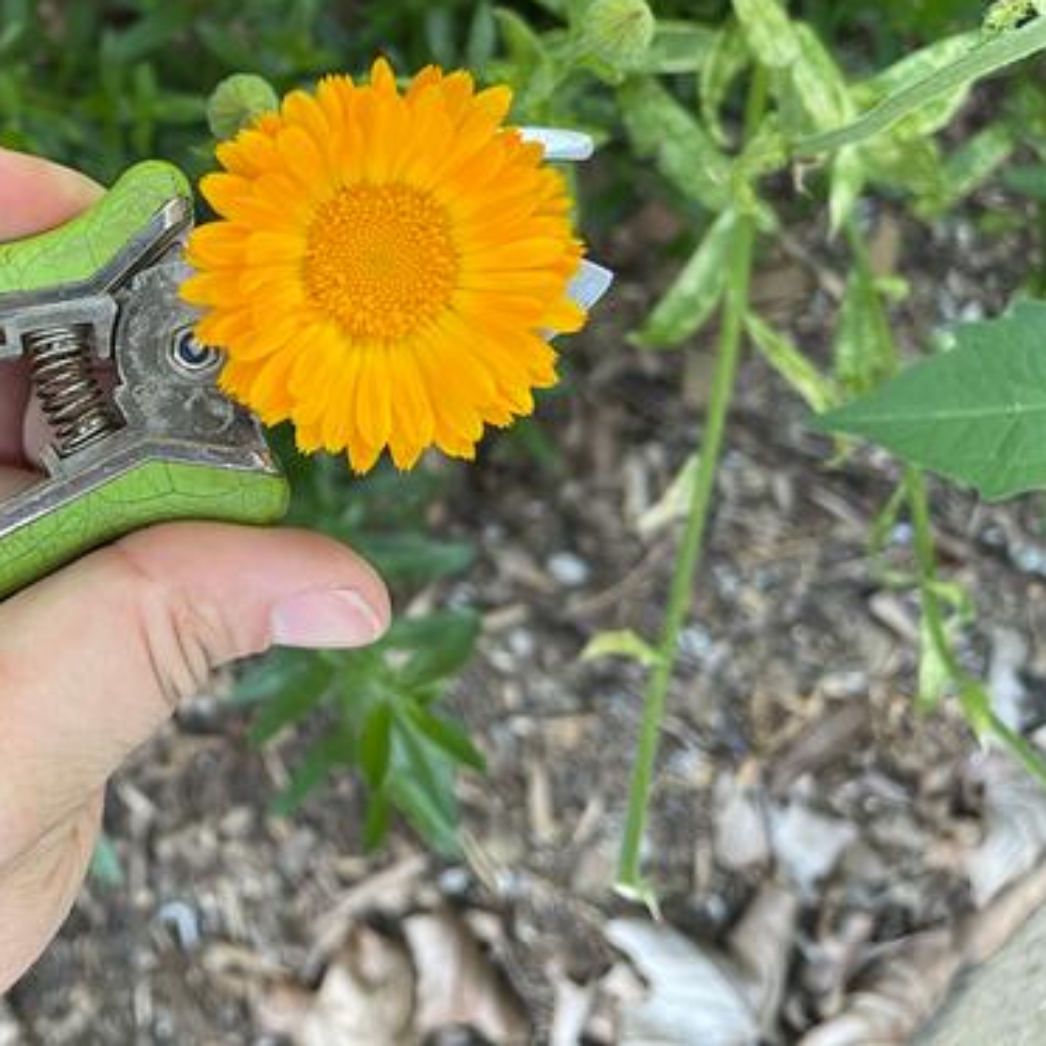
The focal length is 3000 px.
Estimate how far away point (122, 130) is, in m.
0.582
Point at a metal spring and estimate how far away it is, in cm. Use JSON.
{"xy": [68, 389], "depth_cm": 44.1}
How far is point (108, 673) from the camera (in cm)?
43.1
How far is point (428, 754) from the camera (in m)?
0.550
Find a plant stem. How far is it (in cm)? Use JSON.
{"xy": [684, 555], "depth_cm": 52.4}
